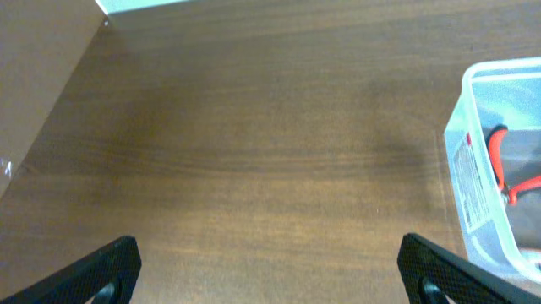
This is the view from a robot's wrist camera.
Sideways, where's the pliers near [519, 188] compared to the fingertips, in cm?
right 25.1

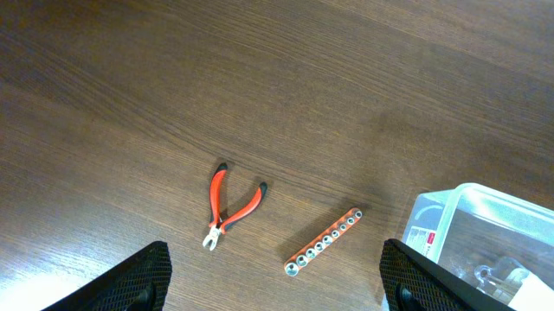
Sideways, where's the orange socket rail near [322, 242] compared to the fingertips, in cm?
right 5.7

